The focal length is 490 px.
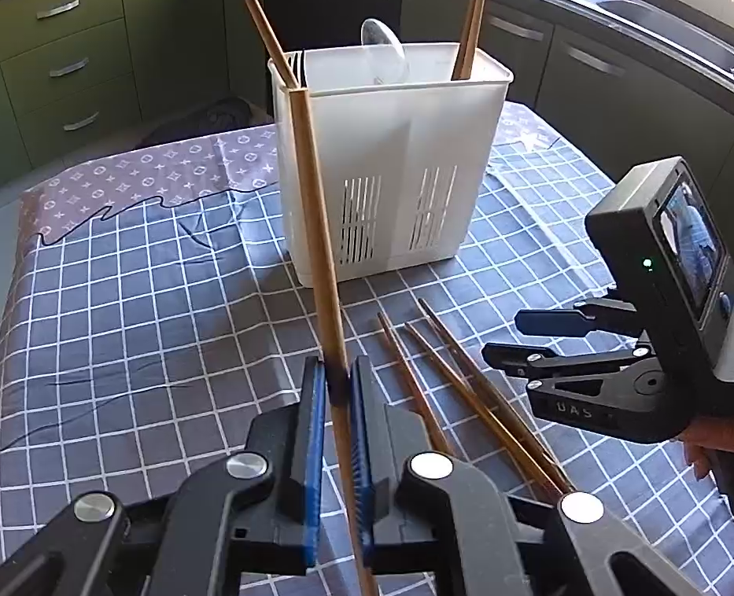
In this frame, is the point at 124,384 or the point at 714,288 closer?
the point at 714,288

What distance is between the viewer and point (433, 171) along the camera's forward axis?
30.2 centimetres

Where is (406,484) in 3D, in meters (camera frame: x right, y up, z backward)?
(0.007, -0.033, -0.081)

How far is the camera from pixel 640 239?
6.68 inches

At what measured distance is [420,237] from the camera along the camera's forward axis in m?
0.350

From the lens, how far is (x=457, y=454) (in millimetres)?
280

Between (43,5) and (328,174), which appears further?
(43,5)

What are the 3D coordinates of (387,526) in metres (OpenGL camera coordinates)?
(0.004, -0.038, -0.074)

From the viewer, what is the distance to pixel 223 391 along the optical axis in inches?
11.59

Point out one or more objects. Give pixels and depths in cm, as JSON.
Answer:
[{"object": "white utensil holder", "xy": [386, 156], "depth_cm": 28.0}, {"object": "pale spoon", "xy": [384, 49], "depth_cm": 28.5}, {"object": "desk", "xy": [119, 289], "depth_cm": 33.8}]

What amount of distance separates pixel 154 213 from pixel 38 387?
189 mm

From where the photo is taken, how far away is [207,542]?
63mm

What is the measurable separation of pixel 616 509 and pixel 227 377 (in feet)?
0.867

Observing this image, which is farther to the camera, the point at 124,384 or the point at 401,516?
the point at 124,384

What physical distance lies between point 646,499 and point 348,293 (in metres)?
0.259

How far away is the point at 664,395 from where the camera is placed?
0.183 meters

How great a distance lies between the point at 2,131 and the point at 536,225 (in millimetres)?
1691

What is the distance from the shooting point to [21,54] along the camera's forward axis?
1120 millimetres
